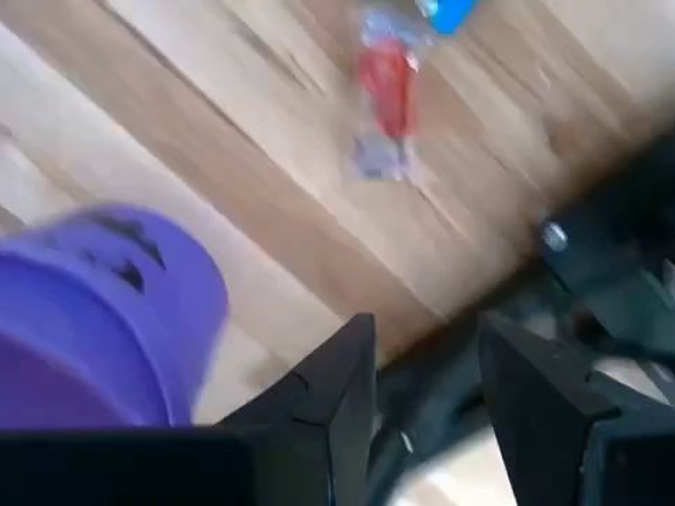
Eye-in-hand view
sideways move to the red-wrapped candy at pixel <384, 87> (mm; count left as positive) = 14
forward gap from the gripper tips along the gripper's pointing direction to the red-wrapped candy at pixel <384, 87> (mm) = 126
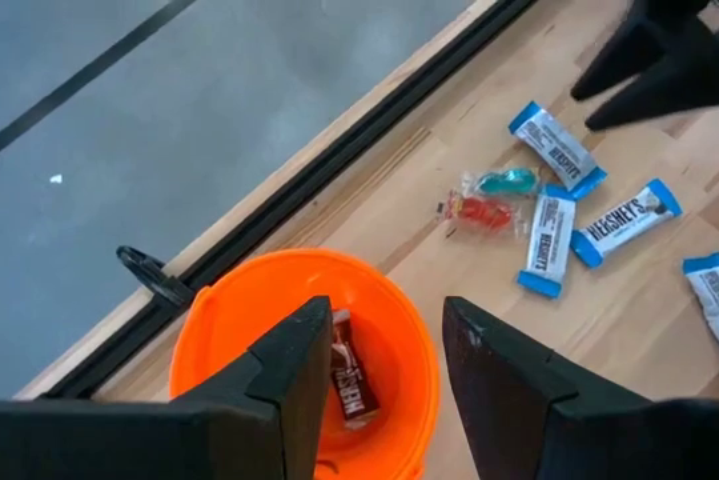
sideways move to the orange cup at pixel <219, 320> (mm; positive means left) = 93
forward gap from the gripper tips along the gripper's pointing direction to the orange cup at pixel <219, 320> (mm) = 136
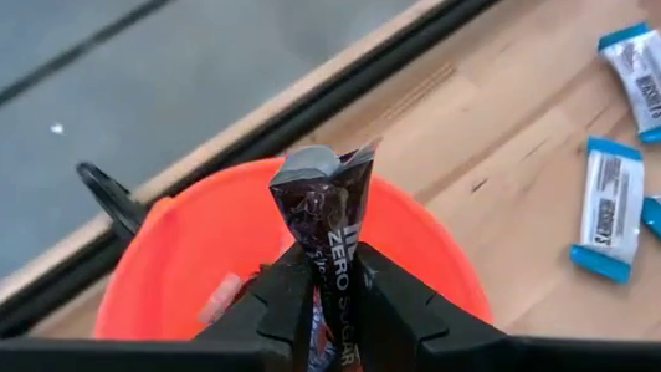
sideways move to the dark candy at pixel <324, 214> (mm; count left as positive) = 4
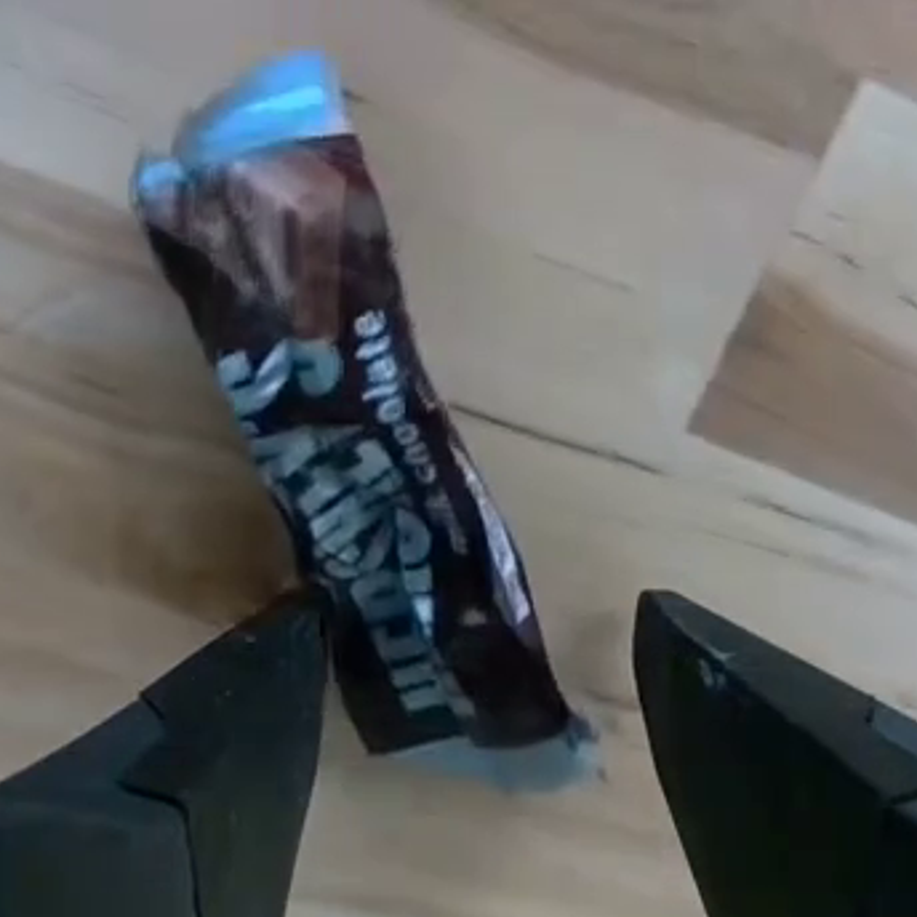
sideways move to the dark brown chocolate bar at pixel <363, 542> (mm; positive means left) = 15
